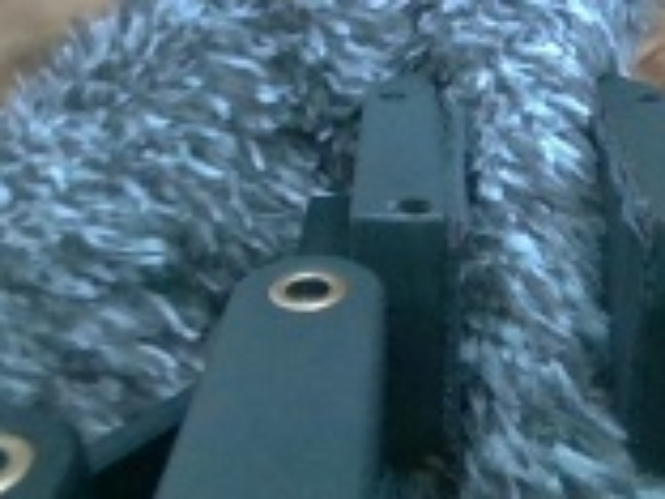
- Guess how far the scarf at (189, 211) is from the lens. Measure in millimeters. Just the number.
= 104
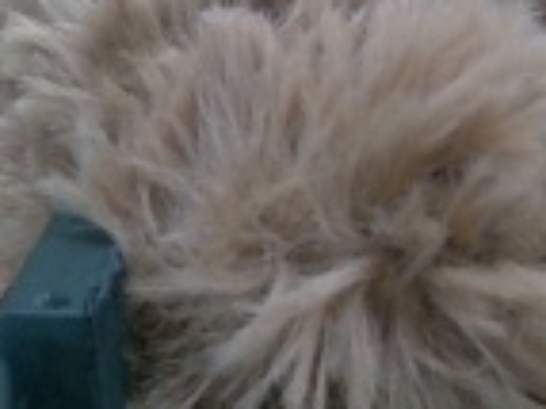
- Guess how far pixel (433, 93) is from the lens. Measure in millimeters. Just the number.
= 73
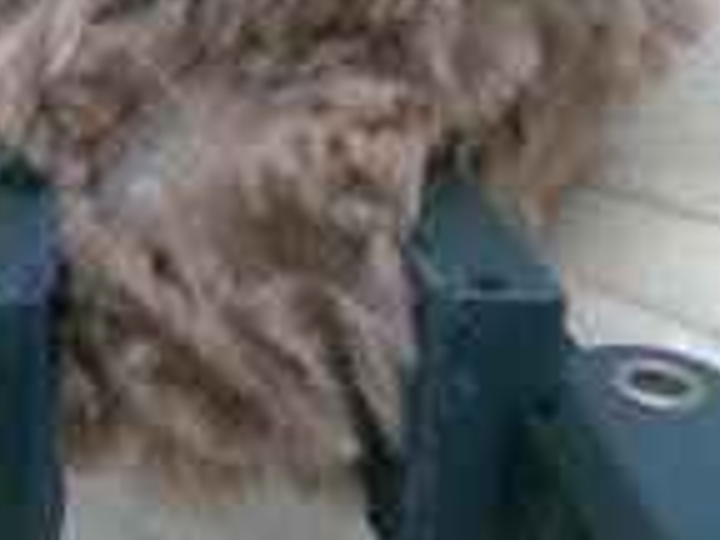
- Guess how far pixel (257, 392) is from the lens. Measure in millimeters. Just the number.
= 81
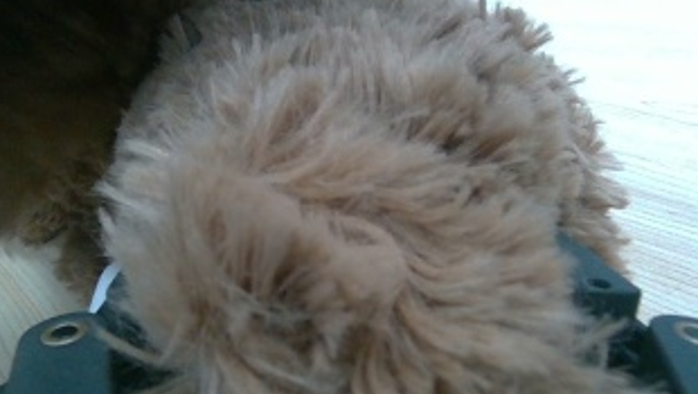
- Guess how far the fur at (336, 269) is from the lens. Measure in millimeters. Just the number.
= 62
